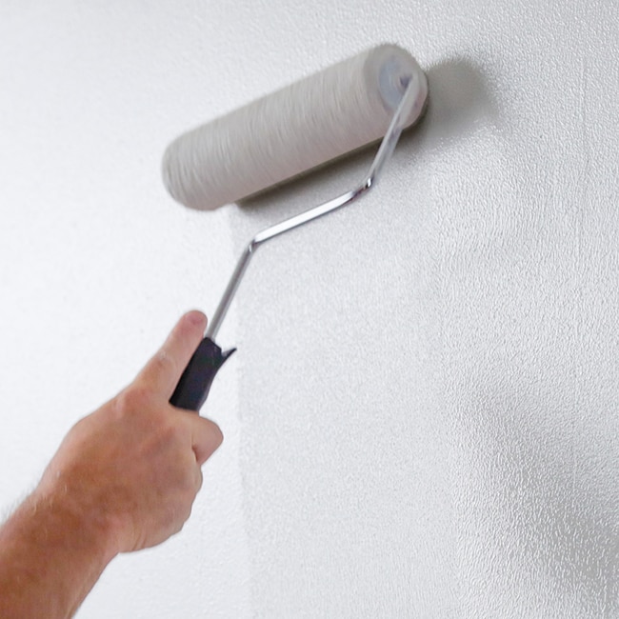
The camera sees the handle grip at a depth of 43.3 in.
From the camera's viewpoint, the closer of the surface at (122,35) and the surface at (290,401) is the surface at (290,401).
The depth of the metal roller rod is 45.6 in.
The paint roller has a depth from the camera of 47.0 in.
The surface at (570,283) has a depth from the camera of 43.7 in.
